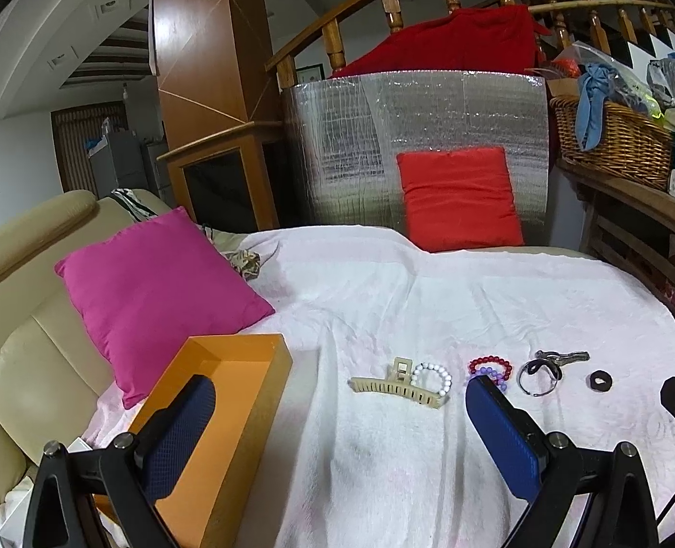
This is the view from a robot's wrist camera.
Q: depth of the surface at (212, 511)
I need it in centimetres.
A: 21.2
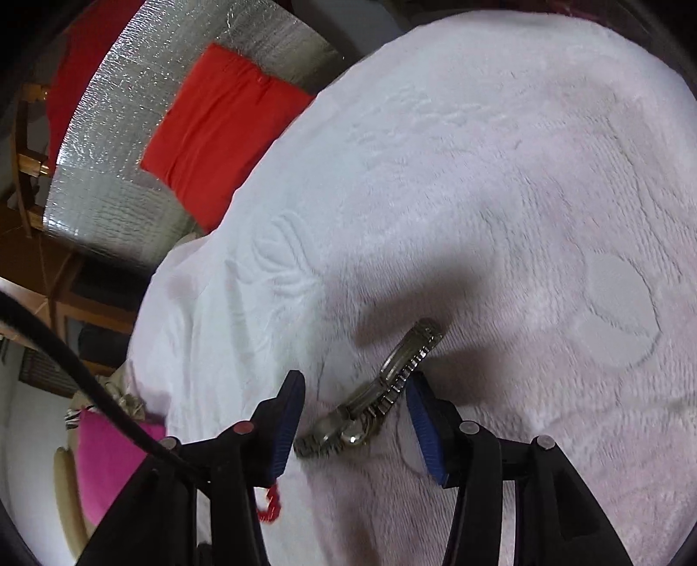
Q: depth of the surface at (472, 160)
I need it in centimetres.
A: 12.6
